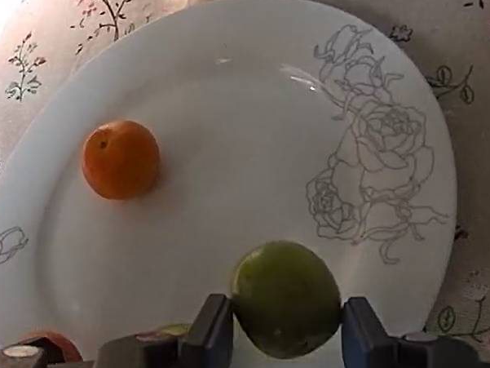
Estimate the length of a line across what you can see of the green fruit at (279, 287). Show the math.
Actual size: about 2.9 cm
Opposite edges: (259, 246), (312, 352)
Size in pixels = sqrt((312 - 259)^2 + (352 - 246)^2) = 119 px
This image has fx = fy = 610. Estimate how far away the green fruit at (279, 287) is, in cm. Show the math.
Depth = focal length * actual size / size in pixels = 610 * 2.9 / 119 = 14.9 cm
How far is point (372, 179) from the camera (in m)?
0.208
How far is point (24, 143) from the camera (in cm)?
27.1
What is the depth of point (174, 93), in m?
0.266
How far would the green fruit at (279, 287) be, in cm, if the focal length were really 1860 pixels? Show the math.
Depth = focal length * actual size / size in pixels = 1860 * 2.9 / 119 = 45.3 cm
